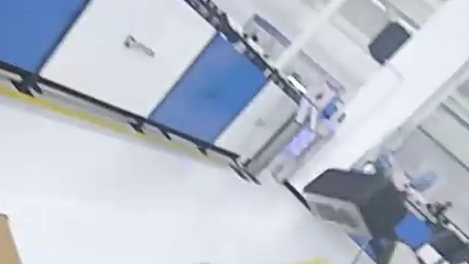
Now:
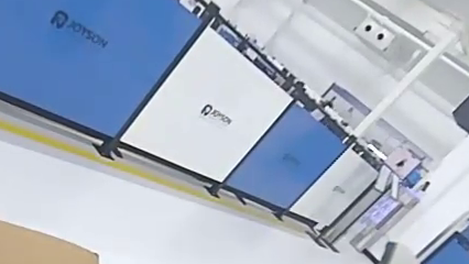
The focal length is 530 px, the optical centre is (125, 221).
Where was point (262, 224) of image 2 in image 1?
[187, 160]
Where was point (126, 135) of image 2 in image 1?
[45, 70]
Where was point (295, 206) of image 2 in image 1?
[219, 139]
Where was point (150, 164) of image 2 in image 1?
[71, 100]
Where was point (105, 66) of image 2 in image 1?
out of view
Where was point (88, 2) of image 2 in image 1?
out of view
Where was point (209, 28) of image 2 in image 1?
out of view
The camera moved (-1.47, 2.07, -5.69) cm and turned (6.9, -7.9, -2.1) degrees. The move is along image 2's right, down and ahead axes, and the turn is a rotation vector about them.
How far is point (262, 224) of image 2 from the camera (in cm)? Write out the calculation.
Same point in image 1: (187, 160)
Lens distortion: small
Without the rotation = (187, 160) rotated by (-6.9, 7.9, 2.1) degrees = (263, 227)
Shift in y = 227 - 224 = 3 px, too small to triangulate
Estimated depth ~ 505.1 cm
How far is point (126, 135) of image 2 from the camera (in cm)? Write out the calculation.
Same point in image 1: (45, 70)
Lens distortion: small
Without the rotation = (45, 70) rotated by (-6.9, 7.9, 2.1) degrees = (124, 137)
Shift in x = 124 - 126 = -2 px, too small to triangulate
Estimated depth ~ 352.9 cm
